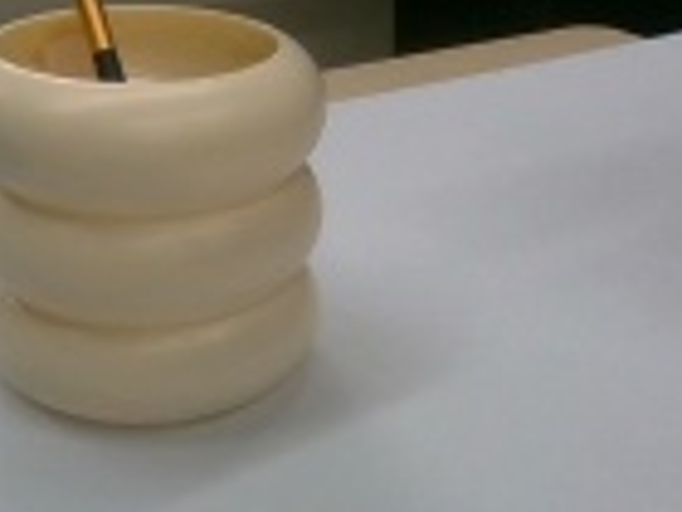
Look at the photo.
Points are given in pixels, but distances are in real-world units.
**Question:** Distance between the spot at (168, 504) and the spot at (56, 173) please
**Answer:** 9 cm

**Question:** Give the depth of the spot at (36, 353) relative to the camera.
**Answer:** 29 cm

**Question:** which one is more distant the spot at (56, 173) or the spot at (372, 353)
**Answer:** The spot at (372, 353)

